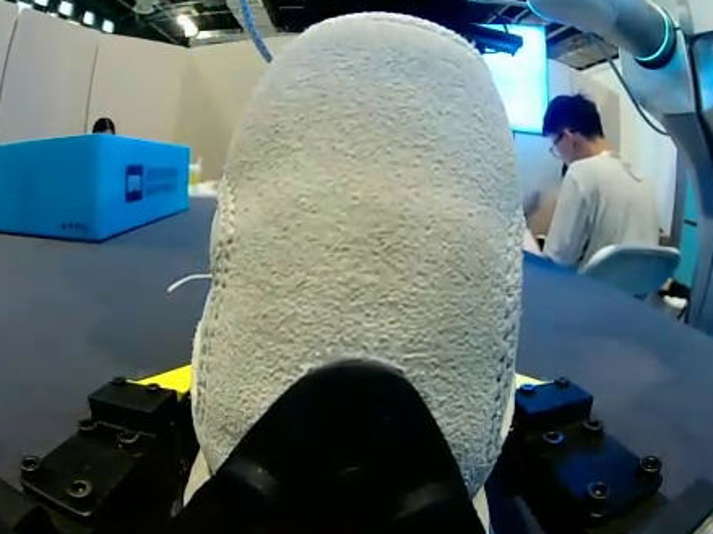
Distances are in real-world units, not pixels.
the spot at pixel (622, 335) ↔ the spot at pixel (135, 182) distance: 62.2 cm
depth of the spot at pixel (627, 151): 221.0 cm
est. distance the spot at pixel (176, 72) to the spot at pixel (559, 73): 298.4 cm
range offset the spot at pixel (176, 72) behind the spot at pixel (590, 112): 125.1 cm
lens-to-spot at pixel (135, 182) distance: 43.3 cm
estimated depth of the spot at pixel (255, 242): 6.0 cm
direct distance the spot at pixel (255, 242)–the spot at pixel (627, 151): 338.5 cm
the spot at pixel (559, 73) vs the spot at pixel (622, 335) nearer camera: the spot at pixel (622, 335)
